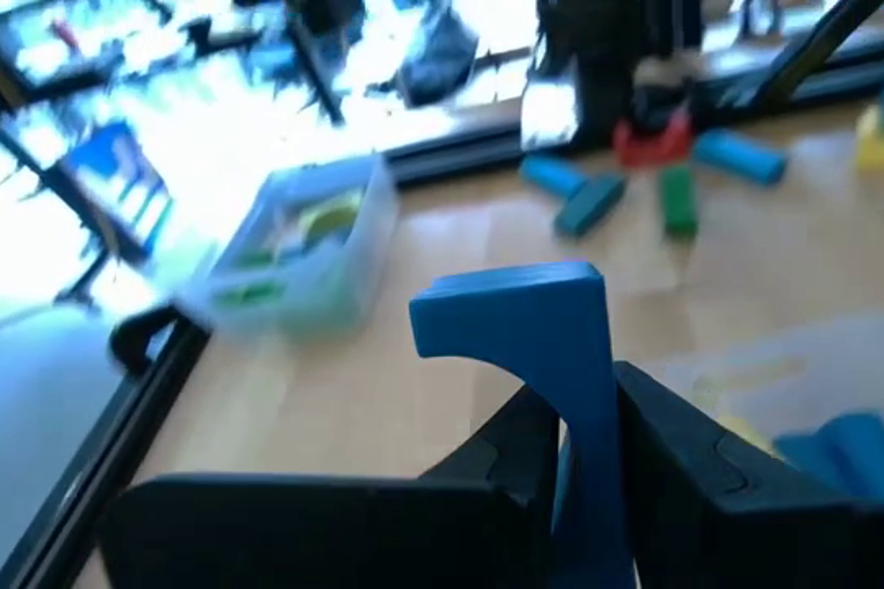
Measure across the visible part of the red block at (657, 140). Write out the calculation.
Actual span ≈ 6.5 cm
Edge pixels: (615, 147), (691, 135)
Span in pixels = √((691 − 615)² + (147 − 135)²) = 77 px
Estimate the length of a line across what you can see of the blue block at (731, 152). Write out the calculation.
Actual span ≈ 7.6 cm
Edge pixels: (697, 140), (783, 172)
Span in pixels = √((783 − 697)² + (172 − 140)²) = 92 px
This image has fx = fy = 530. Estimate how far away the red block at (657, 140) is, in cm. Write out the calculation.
Depth = focal length × actual span / span in pixels = 530 × 6.5 / 77 = 44.7 cm
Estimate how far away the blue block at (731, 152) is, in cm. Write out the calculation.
Depth = focal length × actual span / span in pixels = 530 × 7.6 / 92 = 43.8 cm
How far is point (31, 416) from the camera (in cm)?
182.0
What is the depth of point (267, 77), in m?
2.653
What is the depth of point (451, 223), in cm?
48.0
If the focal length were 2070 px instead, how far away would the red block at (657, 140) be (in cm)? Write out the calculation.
Depth = focal length × actual span / span in pixels = 2070 × 6.5 / 77 = 174.7 cm
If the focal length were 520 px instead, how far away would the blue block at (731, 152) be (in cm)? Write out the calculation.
Depth = focal length × actual span / span in pixels = 520 × 7.6 / 92 = 43.0 cm
